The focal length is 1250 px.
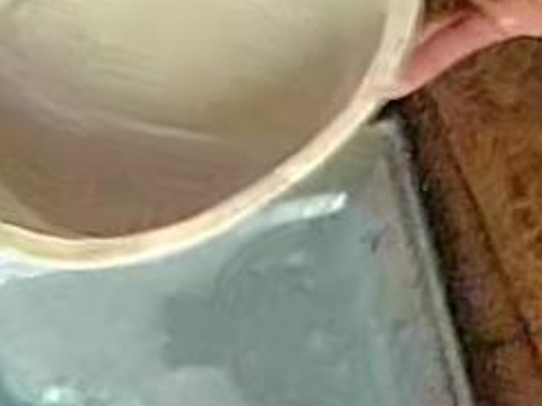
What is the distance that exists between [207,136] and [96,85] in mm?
61

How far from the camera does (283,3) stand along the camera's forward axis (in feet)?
1.948

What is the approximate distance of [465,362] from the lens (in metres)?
0.586

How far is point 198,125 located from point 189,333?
0.335ft

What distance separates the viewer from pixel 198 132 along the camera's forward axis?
0.577 metres

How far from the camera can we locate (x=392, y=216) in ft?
1.997

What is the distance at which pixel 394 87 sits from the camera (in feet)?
1.639

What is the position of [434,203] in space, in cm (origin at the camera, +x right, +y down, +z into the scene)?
(8.2, 0.0, 62.3)

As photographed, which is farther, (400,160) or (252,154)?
(400,160)

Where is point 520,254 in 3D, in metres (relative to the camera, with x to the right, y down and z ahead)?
(0.124, 0.026, 0.618)

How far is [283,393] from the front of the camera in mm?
594

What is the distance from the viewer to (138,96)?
59.0 cm

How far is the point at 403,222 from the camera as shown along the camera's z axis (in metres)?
0.608

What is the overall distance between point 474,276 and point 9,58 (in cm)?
24.6

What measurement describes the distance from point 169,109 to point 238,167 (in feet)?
0.157

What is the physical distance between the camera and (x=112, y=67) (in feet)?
1.955

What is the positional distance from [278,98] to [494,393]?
174 millimetres

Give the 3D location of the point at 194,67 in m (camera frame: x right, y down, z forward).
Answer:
(-0.036, -0.064, 0.593)

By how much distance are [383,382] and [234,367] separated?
0.233 feet

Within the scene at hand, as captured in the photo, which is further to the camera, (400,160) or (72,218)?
(400,160)
